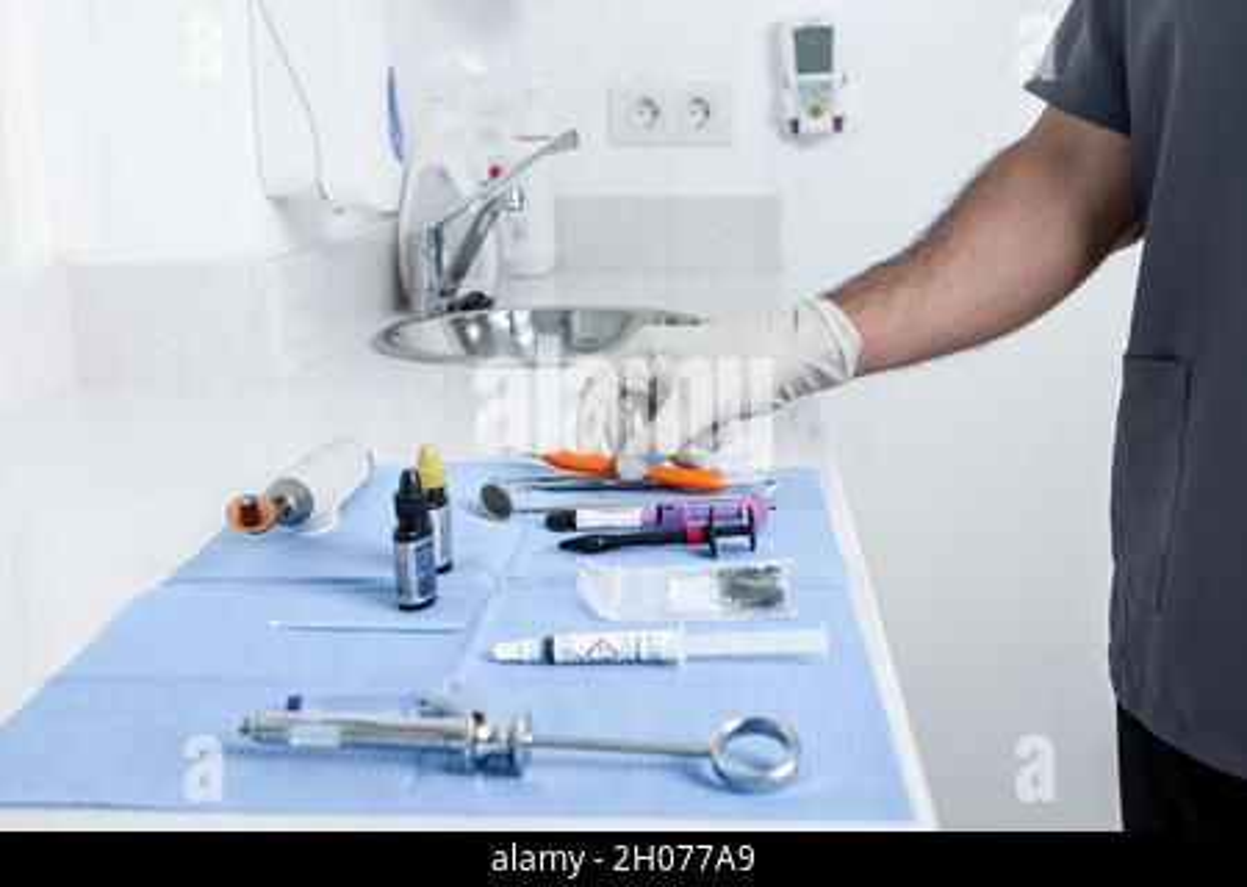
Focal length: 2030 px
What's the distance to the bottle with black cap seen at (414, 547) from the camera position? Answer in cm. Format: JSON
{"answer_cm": 88.7}
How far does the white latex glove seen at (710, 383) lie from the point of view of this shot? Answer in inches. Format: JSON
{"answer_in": 41.9}
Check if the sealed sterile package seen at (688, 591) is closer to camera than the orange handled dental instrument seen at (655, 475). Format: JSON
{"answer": true}
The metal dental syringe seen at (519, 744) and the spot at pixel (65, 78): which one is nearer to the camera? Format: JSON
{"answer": "metal dental syringe seen at (519, 744)"}
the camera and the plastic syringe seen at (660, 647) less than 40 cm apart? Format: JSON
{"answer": false}
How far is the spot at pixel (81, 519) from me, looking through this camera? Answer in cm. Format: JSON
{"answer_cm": 102.7}
